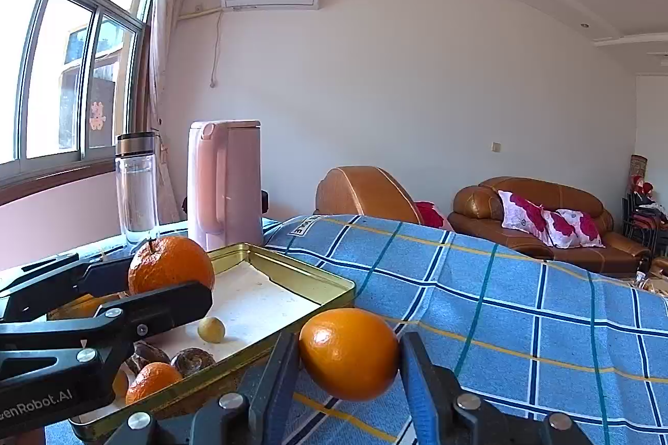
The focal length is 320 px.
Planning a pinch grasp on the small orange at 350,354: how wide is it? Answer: Roughly 3.6 centimeters
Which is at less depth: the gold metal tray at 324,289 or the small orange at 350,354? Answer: The small orange
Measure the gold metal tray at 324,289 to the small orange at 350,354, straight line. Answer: Roughly 24.7 centimeters
